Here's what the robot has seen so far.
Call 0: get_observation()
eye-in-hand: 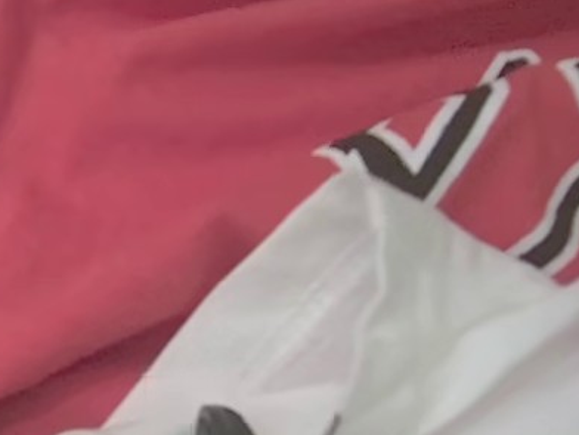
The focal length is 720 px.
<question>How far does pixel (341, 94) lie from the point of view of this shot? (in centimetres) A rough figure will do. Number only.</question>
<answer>15</answer>
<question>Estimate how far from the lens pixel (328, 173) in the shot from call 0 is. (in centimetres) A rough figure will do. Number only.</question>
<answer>12</answer>
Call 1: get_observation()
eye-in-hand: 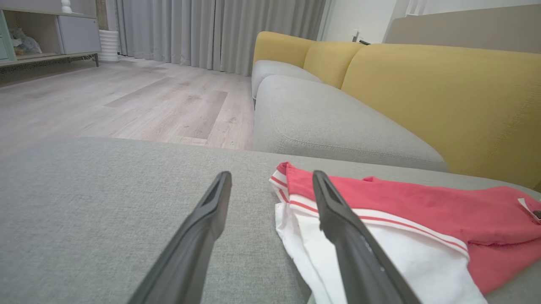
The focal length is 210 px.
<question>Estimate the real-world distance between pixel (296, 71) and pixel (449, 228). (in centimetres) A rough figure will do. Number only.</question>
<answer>189</answer>
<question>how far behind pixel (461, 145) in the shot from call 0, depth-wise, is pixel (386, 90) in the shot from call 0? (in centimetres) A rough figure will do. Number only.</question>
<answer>3</answer>
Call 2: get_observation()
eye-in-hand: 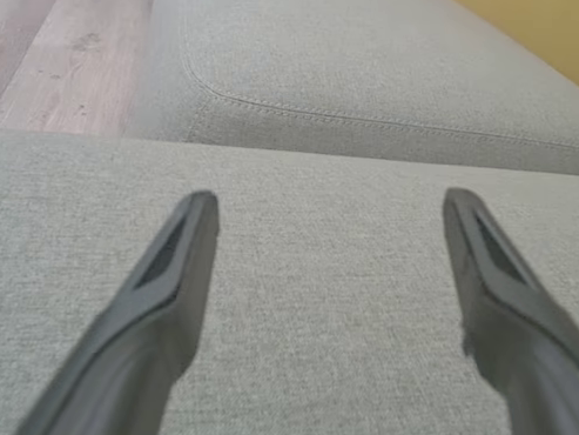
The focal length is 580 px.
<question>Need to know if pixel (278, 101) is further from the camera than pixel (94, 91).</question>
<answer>no</answer>
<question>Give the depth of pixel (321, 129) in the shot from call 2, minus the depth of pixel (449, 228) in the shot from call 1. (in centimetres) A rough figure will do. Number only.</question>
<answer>30</answer>
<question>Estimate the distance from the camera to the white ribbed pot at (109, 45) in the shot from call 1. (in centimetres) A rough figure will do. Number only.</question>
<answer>236</answer>
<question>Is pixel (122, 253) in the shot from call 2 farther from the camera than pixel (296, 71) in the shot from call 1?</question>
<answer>no</answer>
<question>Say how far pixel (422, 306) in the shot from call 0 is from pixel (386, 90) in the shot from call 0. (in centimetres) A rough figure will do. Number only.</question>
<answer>6</answer>
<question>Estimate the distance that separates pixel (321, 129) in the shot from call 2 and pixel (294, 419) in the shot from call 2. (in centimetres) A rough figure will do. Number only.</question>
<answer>36</answer>
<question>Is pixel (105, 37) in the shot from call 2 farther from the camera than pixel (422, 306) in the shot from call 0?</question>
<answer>yes</answer>
